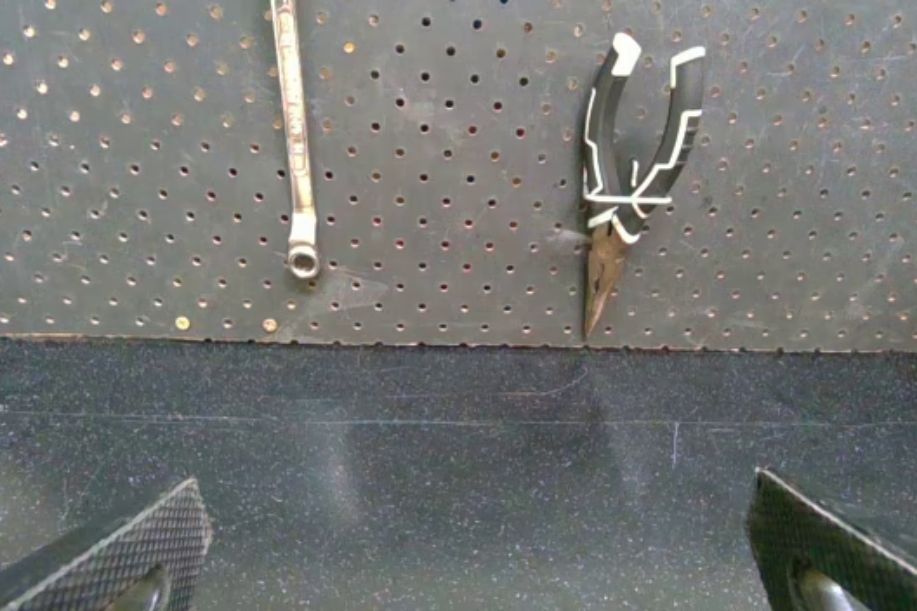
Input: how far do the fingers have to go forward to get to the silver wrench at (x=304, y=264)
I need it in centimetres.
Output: 22.2
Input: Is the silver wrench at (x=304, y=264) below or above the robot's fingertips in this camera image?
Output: above
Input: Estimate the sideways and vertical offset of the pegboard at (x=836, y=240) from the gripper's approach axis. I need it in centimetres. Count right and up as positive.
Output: 20.8, -4.5
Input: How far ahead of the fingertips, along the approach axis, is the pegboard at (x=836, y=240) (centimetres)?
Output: 26.2
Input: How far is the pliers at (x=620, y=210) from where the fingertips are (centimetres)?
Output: 22.4
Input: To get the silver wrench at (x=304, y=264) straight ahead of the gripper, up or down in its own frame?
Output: down
